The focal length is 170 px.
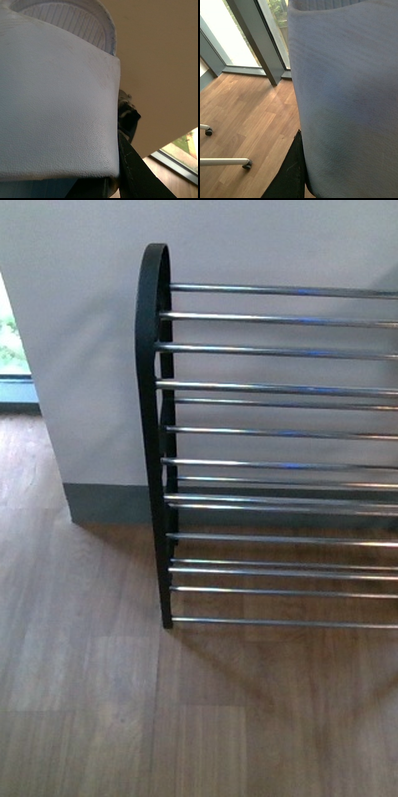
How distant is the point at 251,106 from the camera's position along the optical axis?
1220mm

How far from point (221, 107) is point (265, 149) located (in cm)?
63.5

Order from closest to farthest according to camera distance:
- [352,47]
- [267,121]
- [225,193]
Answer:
[352,47]
[225,193]
[267,121]

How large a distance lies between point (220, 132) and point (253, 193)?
1.708 ft

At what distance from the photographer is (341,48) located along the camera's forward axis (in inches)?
2.55

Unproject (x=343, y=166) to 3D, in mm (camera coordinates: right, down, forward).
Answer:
(18, 27, 68)

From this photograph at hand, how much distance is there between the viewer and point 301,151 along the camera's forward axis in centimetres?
6.5

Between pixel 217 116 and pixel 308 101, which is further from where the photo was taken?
pixel 217 116

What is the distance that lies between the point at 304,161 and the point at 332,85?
31mm

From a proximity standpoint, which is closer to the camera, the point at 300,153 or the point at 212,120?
the point at 300,153

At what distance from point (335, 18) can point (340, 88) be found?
0.027 m

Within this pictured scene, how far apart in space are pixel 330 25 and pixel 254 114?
3.701 feet

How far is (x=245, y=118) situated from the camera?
1.144 m

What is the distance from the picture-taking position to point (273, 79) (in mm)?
1253

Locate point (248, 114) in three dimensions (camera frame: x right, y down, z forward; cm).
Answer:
(-35.0, 10.3, 116.7)

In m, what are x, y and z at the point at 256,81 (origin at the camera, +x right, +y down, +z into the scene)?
(-0.357, -0.146, 1.441)

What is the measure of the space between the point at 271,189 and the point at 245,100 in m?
1.301

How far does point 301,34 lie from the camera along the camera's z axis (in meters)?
0.071

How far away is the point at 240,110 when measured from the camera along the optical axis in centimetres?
122.2

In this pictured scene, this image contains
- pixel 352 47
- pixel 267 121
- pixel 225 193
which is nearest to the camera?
pixel 352 47

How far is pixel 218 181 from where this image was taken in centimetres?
85.4

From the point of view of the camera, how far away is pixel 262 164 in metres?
0.853
